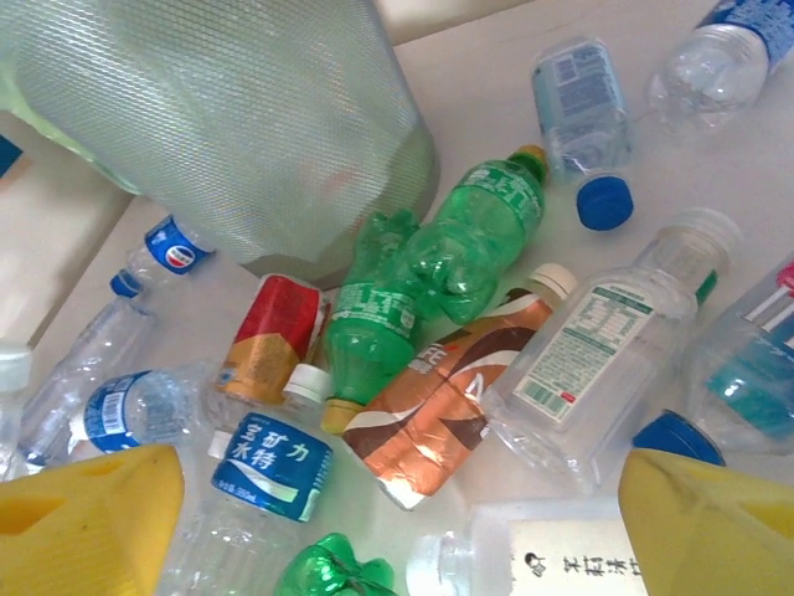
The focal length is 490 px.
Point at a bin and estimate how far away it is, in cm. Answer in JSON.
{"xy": [223, 124], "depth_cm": 28.4}
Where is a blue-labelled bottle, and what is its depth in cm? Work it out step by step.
Position in the image: (267, 466)
Opposite edges: (211, 482), (302, 530)
Size in pixels = sqrt((302 - 211)^2 + (530 - 482)^2) = 103 px
Actual size ≈ 6.0 cm
Depth = focal length * actual size / size in pixels = 490 * 6.0 / 103 = 28.5 cm
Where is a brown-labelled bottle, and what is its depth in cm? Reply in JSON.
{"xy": [434, 410], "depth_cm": 24.5}
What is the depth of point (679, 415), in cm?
21.1
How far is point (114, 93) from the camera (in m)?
0.261
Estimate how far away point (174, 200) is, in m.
0.339
